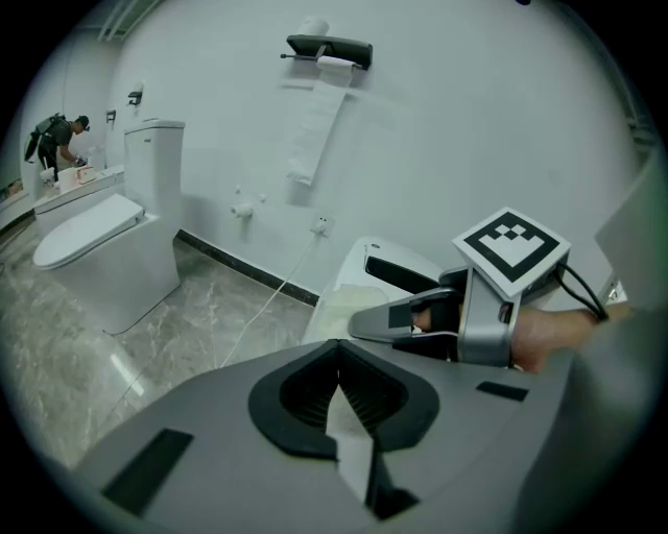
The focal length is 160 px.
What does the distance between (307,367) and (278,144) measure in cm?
67.8

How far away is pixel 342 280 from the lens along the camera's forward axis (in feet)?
0.878

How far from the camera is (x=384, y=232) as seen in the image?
1.852ft

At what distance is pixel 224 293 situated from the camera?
0.687 meters

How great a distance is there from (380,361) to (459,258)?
0.674 m

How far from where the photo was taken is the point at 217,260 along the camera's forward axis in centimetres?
82.7

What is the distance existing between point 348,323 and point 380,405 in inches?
4.02

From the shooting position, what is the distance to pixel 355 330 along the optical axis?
15.0 cm

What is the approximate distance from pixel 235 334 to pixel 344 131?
86.2 cm

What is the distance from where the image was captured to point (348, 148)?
1.483ft

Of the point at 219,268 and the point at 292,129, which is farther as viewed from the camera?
the point at 219,268

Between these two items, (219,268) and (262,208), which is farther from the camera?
(219,268)

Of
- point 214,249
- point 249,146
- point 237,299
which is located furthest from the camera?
point 214,249

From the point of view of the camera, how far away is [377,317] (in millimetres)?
132

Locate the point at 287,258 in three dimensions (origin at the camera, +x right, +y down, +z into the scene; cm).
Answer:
(-22.2, -3.8, 71.4)

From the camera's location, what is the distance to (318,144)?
16.39 inches

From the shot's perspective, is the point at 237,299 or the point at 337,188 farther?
the point at 237,299

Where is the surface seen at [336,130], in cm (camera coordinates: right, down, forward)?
(0.5, -45.2, 42.9)

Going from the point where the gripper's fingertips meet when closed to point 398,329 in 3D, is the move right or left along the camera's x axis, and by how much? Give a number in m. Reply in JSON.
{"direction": "right", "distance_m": 0.040}

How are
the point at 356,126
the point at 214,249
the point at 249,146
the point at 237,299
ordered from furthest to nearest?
the point at 214,249
the point at 237,299
the point at 249,146
the point at 356,126

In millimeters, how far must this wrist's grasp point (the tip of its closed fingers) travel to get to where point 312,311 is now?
722

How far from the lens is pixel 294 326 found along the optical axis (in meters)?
0.692

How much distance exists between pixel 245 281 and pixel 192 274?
307 mm

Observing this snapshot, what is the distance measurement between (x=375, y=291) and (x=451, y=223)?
52.8 cm

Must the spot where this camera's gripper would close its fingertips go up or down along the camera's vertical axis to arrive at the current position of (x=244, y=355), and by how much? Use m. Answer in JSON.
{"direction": "down", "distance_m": 0.289}

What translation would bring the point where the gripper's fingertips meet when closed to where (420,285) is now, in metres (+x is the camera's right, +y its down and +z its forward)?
(0.168, -0.014, 0.193)

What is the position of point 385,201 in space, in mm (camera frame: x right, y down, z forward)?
(176, -226, 513)
